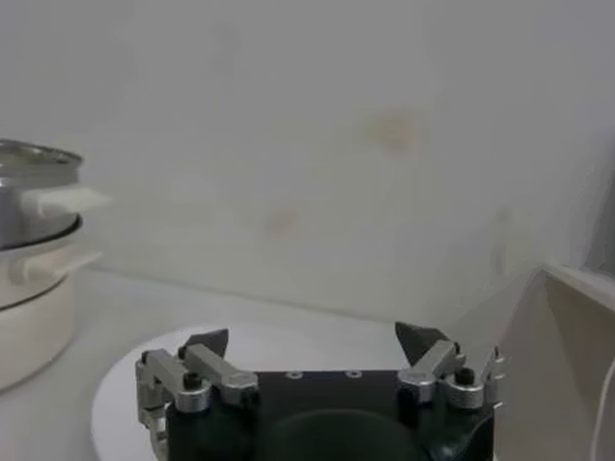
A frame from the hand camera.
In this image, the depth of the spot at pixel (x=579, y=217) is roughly 68.9cm.
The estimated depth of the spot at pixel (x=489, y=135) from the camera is 66.4cm.
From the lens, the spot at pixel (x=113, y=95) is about 67.7cm away.
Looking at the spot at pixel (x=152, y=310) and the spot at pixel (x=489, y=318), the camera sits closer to the spot at pixel (x=152, y=310).
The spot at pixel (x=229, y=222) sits 70.3cm from the camera.
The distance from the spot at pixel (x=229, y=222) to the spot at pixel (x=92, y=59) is 34.9cm.
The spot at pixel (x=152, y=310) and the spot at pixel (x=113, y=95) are 36.1cm apart.
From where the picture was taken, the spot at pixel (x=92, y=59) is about 66.9cm away.
